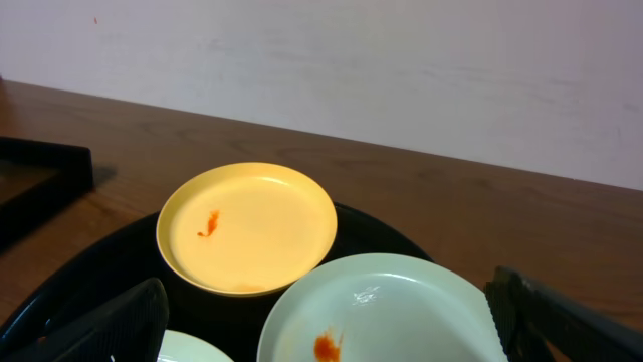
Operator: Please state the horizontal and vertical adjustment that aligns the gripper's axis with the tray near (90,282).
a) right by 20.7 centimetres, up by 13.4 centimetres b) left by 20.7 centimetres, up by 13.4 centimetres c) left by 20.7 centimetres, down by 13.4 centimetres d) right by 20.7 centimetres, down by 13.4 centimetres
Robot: c)
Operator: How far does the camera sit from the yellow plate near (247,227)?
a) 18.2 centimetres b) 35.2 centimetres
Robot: b)
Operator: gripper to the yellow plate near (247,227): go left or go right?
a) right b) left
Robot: b)
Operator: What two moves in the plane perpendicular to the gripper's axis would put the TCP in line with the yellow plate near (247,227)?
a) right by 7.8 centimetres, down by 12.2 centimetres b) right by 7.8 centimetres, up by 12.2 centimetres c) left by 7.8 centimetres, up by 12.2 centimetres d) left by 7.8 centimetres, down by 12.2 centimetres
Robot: d)
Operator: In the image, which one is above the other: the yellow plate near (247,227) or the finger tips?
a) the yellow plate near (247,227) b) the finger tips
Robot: a)
